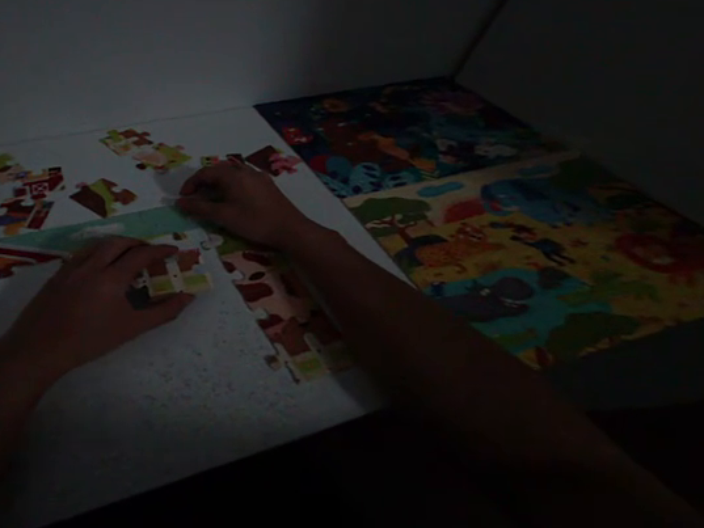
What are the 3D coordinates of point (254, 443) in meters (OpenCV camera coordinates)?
(-0.063, 0.150, 0.280)

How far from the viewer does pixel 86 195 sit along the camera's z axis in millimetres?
351

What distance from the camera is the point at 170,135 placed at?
17.13 inches

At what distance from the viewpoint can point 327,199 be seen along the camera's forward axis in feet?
1.407

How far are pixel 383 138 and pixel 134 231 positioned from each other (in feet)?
1.115

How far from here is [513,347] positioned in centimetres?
38.1

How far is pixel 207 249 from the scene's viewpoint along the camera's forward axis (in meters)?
0.354

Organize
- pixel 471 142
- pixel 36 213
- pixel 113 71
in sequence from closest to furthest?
pixel 36 213 < pixel 113 71 < pixel 471 142

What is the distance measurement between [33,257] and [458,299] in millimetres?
367

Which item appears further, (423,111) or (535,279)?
(423,111)

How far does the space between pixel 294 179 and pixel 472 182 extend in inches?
7.58

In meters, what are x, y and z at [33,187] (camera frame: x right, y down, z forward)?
(-0.318, -0.099, 0.337)

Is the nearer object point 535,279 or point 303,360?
point 303,360

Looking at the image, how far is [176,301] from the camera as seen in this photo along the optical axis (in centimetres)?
30.2

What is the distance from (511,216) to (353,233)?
0.168m

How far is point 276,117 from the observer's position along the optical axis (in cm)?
50.2

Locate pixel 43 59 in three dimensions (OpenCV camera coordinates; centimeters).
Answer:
(-34.8, -31.9, 35.7)

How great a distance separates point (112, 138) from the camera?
405 millimetres

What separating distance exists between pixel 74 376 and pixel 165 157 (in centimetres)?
30.3

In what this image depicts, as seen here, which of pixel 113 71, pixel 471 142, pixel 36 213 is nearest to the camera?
pixel 36 213

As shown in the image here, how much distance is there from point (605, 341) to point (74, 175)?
50.5 centimetres

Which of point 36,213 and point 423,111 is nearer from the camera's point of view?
point 36,213

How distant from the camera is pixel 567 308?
1.383 feet
